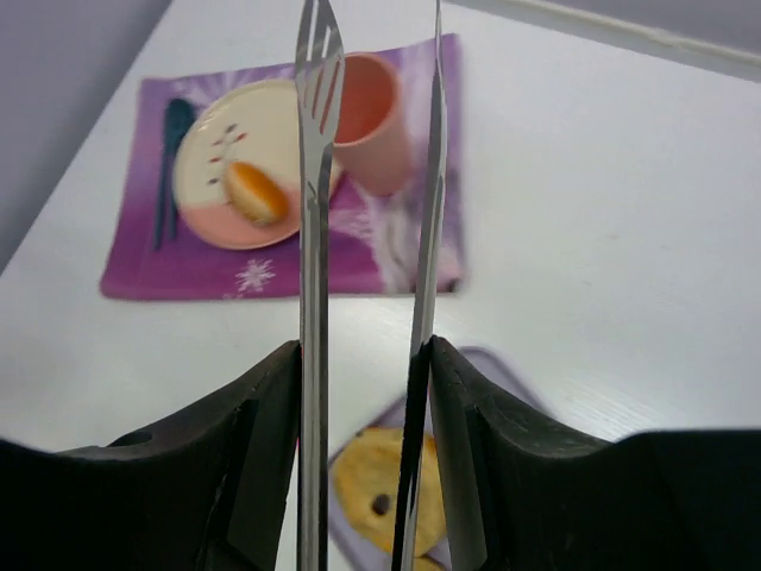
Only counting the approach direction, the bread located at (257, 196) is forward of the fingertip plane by twenty-eight centimetres.
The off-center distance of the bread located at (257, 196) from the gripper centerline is twelve centimetres left.
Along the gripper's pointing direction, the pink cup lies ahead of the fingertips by twenty-five centimetres.
